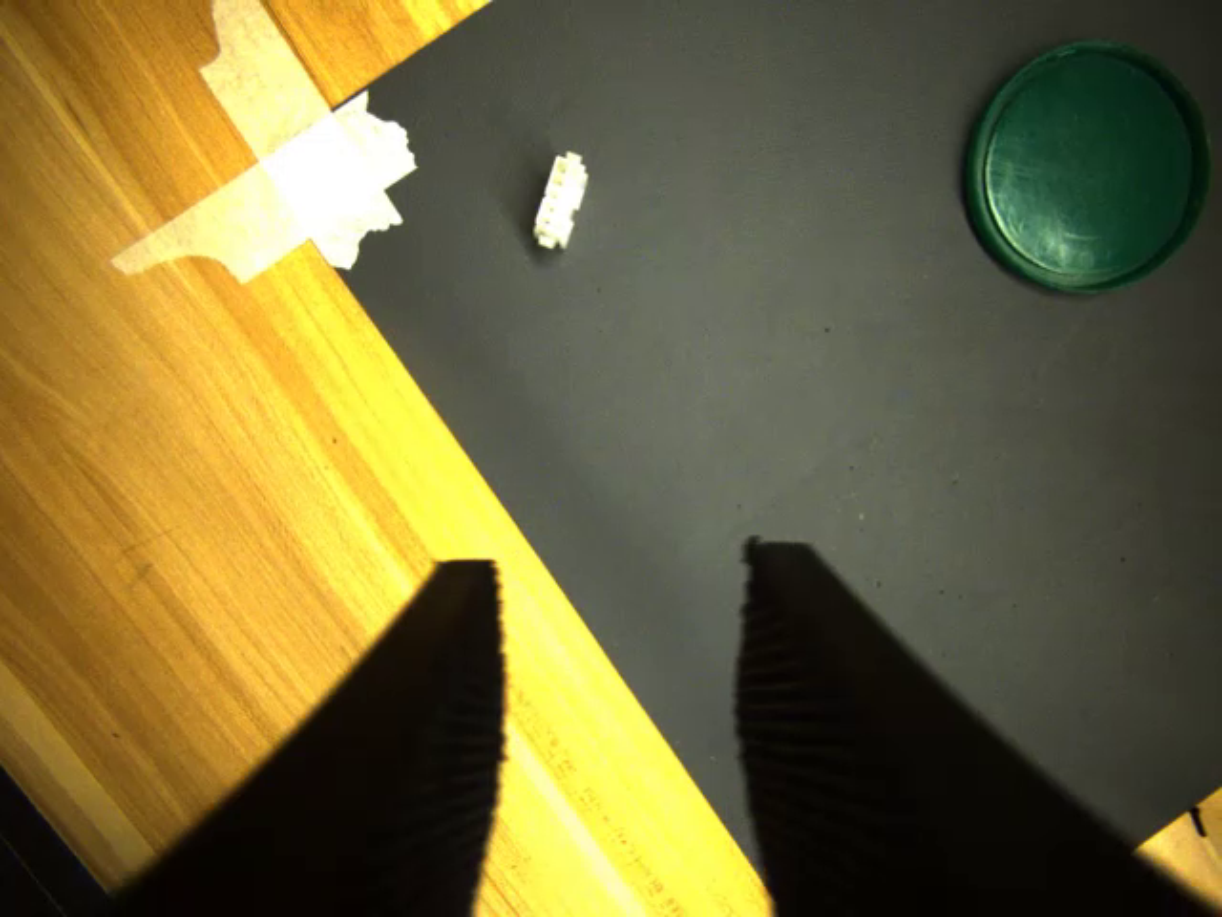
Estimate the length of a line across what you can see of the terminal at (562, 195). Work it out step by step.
True span ≈ 3.1 cm
Edge pixels: (545, 249), (576, 155)
Span in the image = √((576 - 545)² + (249 - 155)²) = 99 px
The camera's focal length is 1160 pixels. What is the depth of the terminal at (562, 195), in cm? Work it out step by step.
Depth = focal length · true span / span in the image = 1160 · 3.1 / 99 = 36.3 cm
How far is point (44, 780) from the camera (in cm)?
37.6
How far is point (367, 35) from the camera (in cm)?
36.8
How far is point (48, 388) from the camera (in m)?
0.366
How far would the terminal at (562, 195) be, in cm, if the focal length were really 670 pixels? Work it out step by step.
Depth = focal length · true span / span in the image = 670 · 3.1 / 99 = 21.0 cm
